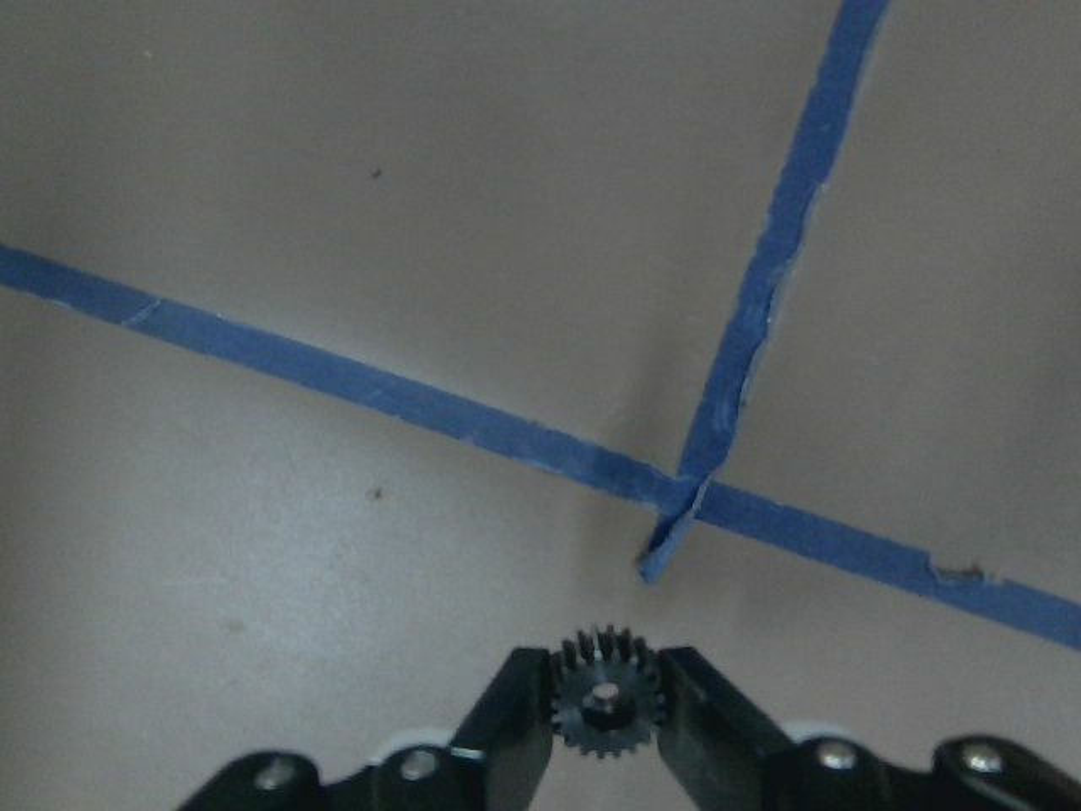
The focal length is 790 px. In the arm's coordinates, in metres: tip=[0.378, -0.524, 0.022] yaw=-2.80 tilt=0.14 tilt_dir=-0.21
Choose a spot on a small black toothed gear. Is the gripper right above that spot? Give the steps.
Small black toothed gear: pixel (598, 696)
Going straight down, the gripper lands at: (606, 648)
Gap right in the picture ≈ -0.001 m
Gap up in the picture ≈ 0.004 m
Picture right, in the arm's axes = (cos(yaw), sin(yaw)) = (cos(-2.80), sin(-2.80)) = (-0.942, -0.335)
Picture up, in the arm's axes = (-sin(yaw), cos(yaw)) = (0.335, -0.942)
Move = gap right · picture right + gap up · picture up = -0.001 · (-0.942, -0.335) + 0.004 · (0.335, -0.942) = (0.002, -0.003) m
Goal = tip + move = (0.378, -0.524) + (0.002, -0.003) = (0.380, -0.527) m
Distance to move = √(0.002² + (-0.003)²) = 0.004 m
Lined up (within 0.02 m)? 0.004 < 0.02, so yes
